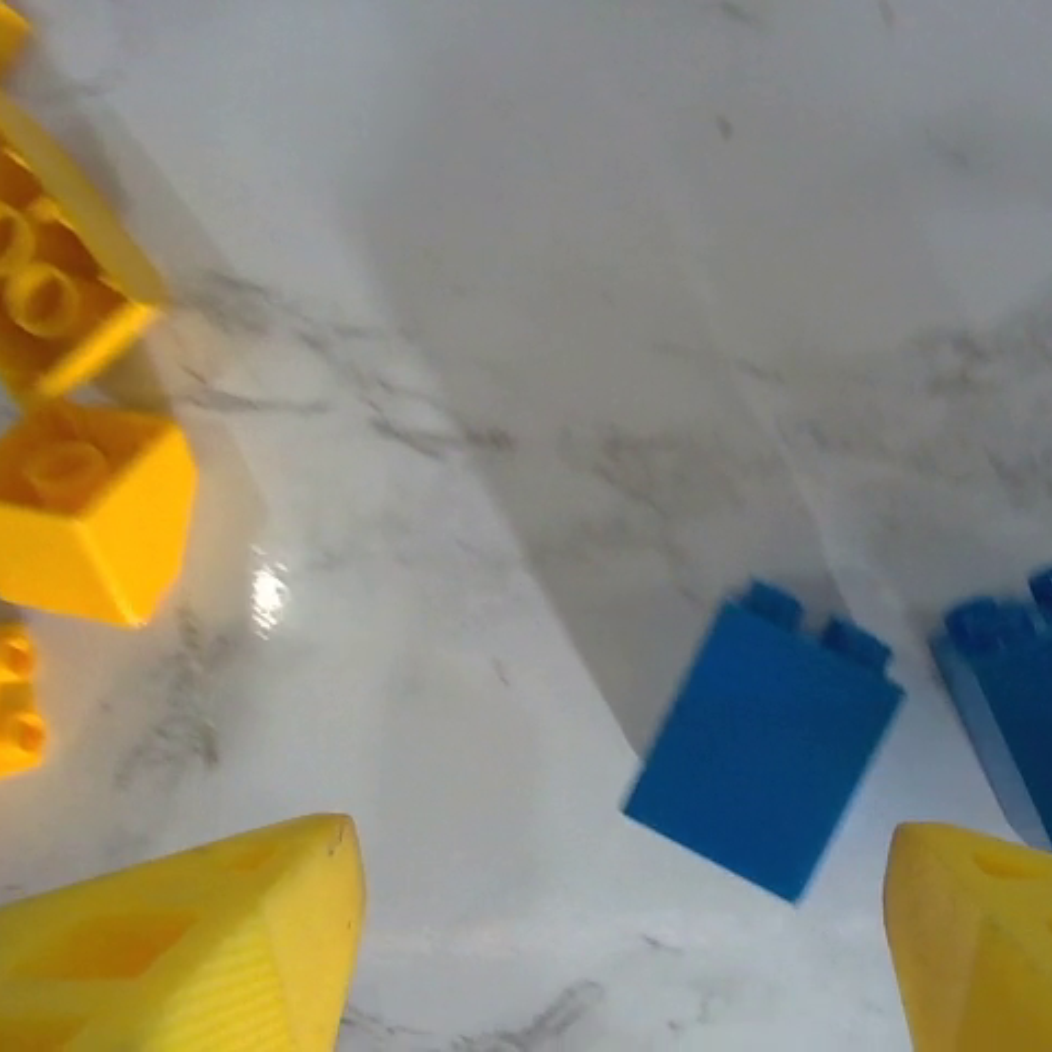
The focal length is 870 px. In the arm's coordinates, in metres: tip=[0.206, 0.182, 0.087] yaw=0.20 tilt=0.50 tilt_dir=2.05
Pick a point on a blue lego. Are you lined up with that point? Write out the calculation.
Blue lego: pixel (774, 728)
Spot straight below the gripper: (668, 774)
Gap right in the picture ≈ 0.017 m
Gap up in the picture ≈ 0.008 m
Picture right, in the arm's axes = (cos(yaw), sin(yaw)) = (cos(0.20), sin(0.20)) = (0.980, 0.199)
Picture up, in the arm's axes = (-sin(yaw), cos(yaw)) = (-0.199, 0.980)
Move = gap right * picture right + gap up * picture up = 0.017 * (0.980, 0.199) + 0.008 * (-0.199, 0.980) = (0.015, 0.011) m
Target = tip + move = (0.206, 0.182) + (0.015, 0.011) = (0.221, 0.193) m
Distance to move = sqrt(0.015^2 + 0.011^2) = 0.019 m
Lined up (within 0.02 m)? 0.019 < 0.02, so yes
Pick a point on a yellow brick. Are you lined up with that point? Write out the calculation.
Yellow brick: pixel (73, 509)
Spot straight below the gripper: (668, 774)
Gap right in the picture ≈ -0.107 m
Gap up in the picture ≈ 0.043 m
Picture right, in the arm's axes = (cos(yaw), sin(yaw)) = (cos(0.20), sin(0.20)) = (0.980, 0.199)
Picture up, in the arm's axes = (-sin(yaw), cos(yaw)) = (-0.199, 0.980)
Move = gap right * picture right + gap up * picture up = -0.107 * (0.980, 0.199) + 0.043 * (-0.199, 0.980) = (-0.113, 0.021) m
Target = tip + move = (0.206, 0.182) + (-0.113, 0.021) = (0.093, 0.203) m
Distance to move = sqrt((-0.113)^2 + 0.021^2) = 0.115 m
Lined up (within 0.02 m)? 0.115 >= 0.02, so no
